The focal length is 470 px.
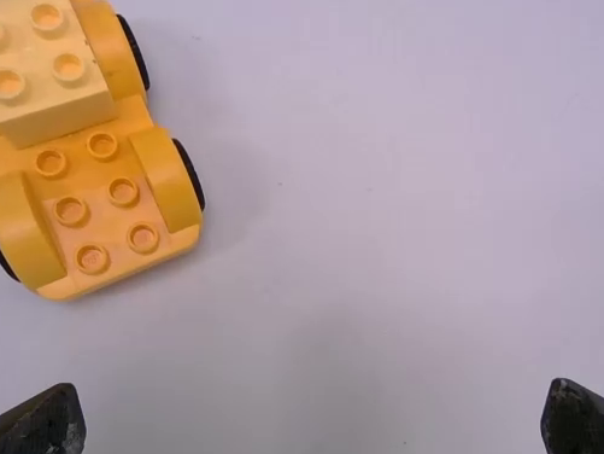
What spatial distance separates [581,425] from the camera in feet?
0.26

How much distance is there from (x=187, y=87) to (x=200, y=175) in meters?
0.04

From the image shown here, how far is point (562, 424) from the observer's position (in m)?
0.09

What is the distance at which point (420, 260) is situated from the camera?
0.625 feet

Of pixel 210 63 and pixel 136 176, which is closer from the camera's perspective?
pixel 136 176

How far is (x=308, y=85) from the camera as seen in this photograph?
196mm

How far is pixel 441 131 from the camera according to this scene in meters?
0.21

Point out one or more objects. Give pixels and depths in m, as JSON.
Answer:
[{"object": "pale block", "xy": [36, 58], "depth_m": 0.134}]

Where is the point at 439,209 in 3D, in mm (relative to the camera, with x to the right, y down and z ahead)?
(58, -7, 198)

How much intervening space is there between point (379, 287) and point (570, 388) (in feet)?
0.33

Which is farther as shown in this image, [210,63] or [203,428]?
[210,63]

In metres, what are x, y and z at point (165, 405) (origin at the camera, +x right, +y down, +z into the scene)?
(-0.045, 0.059, 0.157)

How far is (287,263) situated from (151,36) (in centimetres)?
10.3

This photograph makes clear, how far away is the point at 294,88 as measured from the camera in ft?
0.64

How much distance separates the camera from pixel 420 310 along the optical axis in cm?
18.6

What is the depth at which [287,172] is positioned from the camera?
186mm

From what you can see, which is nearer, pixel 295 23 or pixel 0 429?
pixel 0 429

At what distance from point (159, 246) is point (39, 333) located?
50mm
